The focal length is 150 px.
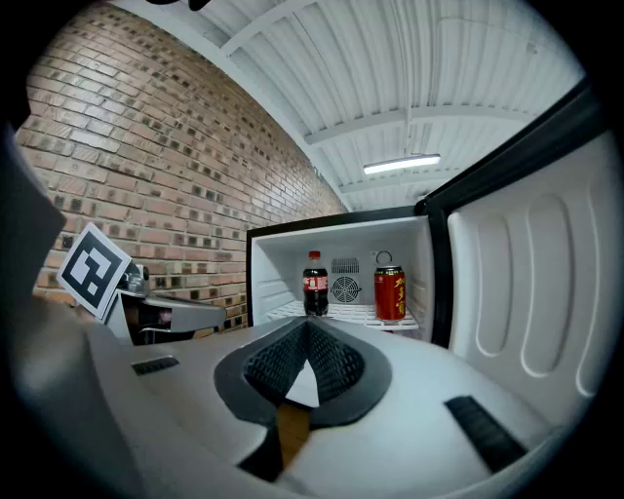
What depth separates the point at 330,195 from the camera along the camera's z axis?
224.8 centimetres

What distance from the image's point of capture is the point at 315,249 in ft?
1.548

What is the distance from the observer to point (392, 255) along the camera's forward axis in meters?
0.399

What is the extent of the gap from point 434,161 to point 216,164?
246.8 centimetres

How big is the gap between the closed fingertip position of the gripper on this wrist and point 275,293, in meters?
0.325

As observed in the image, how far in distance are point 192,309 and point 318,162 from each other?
85.70 inches

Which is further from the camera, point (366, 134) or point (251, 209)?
point (366, 134)

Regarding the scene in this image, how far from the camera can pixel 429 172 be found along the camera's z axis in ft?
7.514

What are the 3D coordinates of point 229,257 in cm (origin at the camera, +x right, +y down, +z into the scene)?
(-43.6, 6.1, 71.5)

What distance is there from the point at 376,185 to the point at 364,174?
0.394m

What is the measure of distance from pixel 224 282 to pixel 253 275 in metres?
0.462

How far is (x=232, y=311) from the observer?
0.694 meters

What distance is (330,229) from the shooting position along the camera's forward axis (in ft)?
0.897

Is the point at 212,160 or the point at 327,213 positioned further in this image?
the point at 327,213

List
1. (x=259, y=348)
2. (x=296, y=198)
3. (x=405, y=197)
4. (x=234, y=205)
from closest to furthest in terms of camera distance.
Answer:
(x=259, y=348)
(x=234, y=205)
(x=296, y=198)
(x=405, y=197)

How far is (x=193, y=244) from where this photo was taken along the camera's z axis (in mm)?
547

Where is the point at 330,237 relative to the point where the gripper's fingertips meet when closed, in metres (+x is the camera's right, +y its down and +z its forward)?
(0.047, -0.074, 0.225)

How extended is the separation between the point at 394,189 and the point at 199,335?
12.186 ft

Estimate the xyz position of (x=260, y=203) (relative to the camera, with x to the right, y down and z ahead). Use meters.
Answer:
(-0.347, -0.291, 0.939)

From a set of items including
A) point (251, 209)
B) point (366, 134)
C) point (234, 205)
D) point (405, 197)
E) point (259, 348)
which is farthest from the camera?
point (405, 197)

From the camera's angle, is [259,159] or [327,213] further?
[327,213]

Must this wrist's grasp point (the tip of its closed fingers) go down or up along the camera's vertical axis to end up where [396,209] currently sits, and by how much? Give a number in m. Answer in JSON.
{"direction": "up", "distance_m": 0.117}

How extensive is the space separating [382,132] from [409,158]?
20.03 inches

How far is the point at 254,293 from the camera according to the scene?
339 millimetres

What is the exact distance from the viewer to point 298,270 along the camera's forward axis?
51.3 centimetres

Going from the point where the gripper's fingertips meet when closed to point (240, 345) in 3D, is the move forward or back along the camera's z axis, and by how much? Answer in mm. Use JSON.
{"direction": "back", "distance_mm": 43}

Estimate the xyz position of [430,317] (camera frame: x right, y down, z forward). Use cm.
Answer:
(19.2, 11.6, 18.8)
